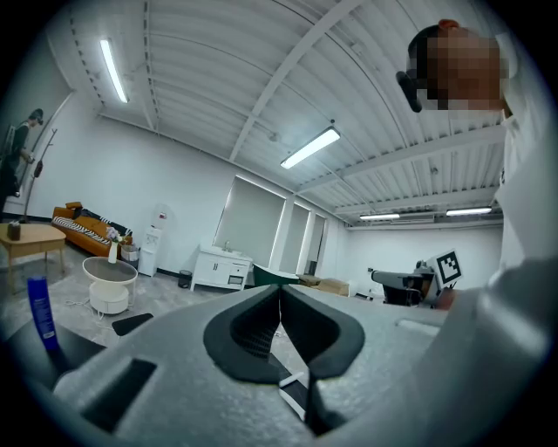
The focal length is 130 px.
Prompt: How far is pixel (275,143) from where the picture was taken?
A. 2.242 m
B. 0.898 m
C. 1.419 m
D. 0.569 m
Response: A

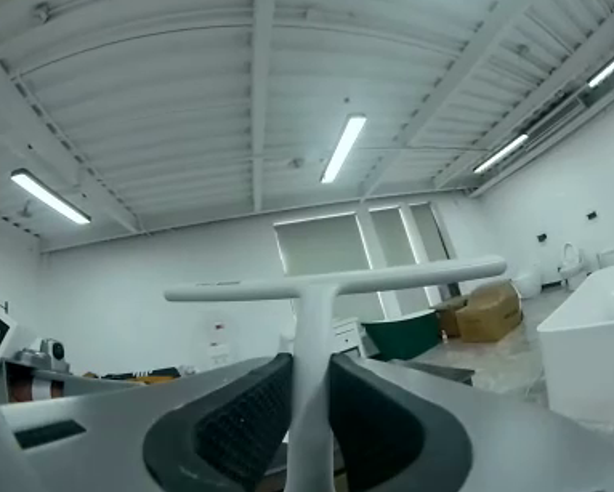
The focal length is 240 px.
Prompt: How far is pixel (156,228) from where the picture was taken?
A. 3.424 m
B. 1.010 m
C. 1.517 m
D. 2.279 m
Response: A

